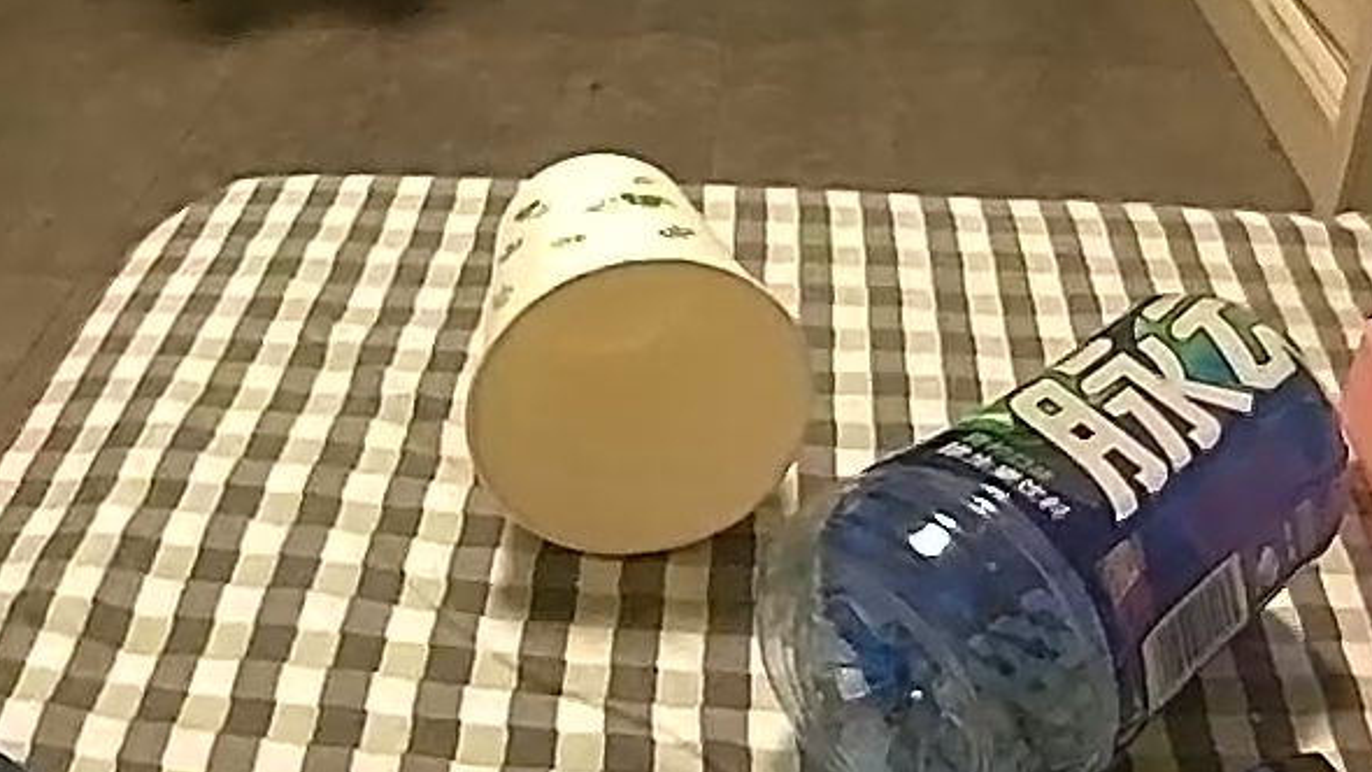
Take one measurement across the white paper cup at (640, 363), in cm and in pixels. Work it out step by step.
Physical span ≈ 7.3 cm
Endpoints: (475, 321), (813, 407)
Span in pixels = √((813 − 475)² + (407 − 321)²) = 349 px
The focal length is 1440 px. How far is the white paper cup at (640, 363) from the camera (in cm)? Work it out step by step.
Depth = focal length × physical span ÷ span in pixels = 1440 × 7.3 ÷ 349 = 30.1 cm
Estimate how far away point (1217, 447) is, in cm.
24.2
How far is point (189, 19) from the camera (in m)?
1.88
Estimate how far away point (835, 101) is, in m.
1.65
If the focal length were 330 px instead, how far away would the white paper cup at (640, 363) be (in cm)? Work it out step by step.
Depth = focal length × physical span ÷ span in pixels = 330 × 7.3 ÷ 349 = 6.9 cm
